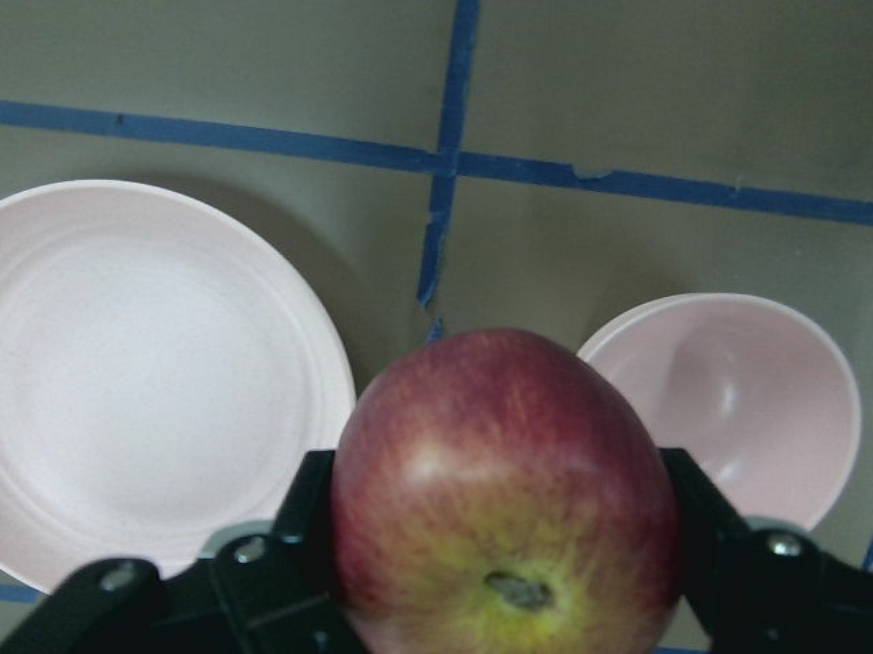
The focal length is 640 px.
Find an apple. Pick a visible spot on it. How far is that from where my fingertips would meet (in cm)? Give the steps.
Where the fingertips would meet: at (493, 479), depth: about 15.9 cm
Apple: at (505, 511), depth: about 11.1 cm
Forward = object depth - fingertip depth = 11.1 - 15.9 = -4.8 cm
Right of the fingertips: about -0.1 cm
Down from the fingertips: about -0.6 cm
Straight-line distance = sqrt(forward^2 + right^2 + down^2) = sqrt((-4.8)^2 + (-0.1)^2 + (-0.6)^2) = 4.8 cm
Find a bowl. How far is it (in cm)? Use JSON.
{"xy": [731, 378], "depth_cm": 30.1}
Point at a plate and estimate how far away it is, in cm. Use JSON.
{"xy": [173, 364], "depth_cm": 28.9}
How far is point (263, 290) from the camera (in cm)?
27.5
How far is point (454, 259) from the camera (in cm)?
28.4
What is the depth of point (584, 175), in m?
0.275
